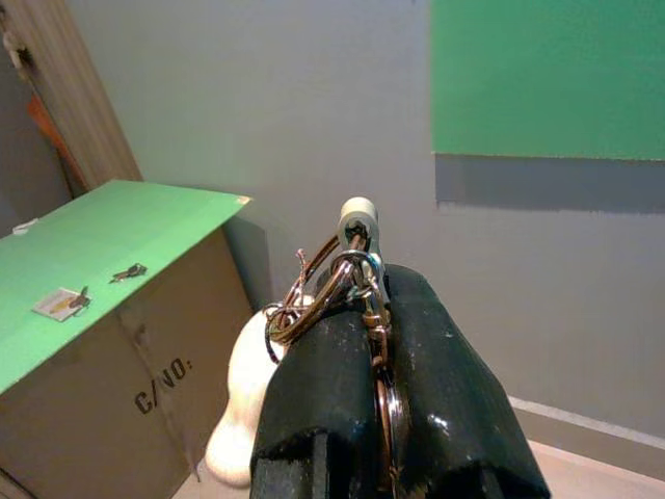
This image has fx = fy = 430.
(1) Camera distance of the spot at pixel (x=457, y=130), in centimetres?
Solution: Approx. 54.5 cm.
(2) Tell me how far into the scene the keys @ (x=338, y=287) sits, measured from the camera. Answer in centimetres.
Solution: Approx. 7.3 cm.
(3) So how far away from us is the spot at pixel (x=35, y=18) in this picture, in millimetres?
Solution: Approx. 940 mm.
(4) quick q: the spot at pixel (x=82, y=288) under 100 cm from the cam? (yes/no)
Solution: Yes.
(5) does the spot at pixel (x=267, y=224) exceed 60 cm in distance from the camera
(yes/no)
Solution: Yes.
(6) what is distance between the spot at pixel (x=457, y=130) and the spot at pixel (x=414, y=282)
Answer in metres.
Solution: Approx. 0.512 m.
